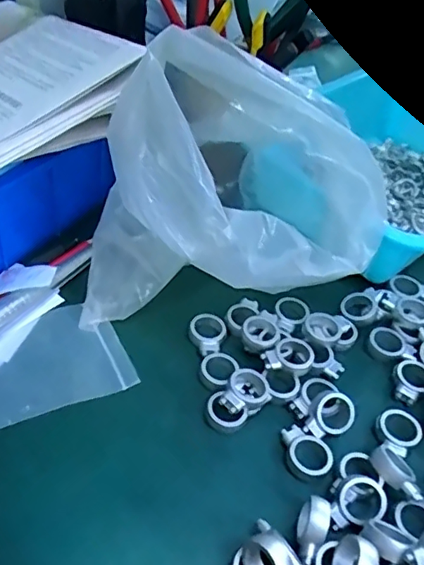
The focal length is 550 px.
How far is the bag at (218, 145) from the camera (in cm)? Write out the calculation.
Edge pixels: (101, 214), (387, 214)
Actual size ≈ 18.4 cm
Size in pixels = 387 − 101 = 286 px
Distance from the camera = focal length × actual size ÷ size in pixels = 550 × 18.4 ÷ 286 = 35.4 cm
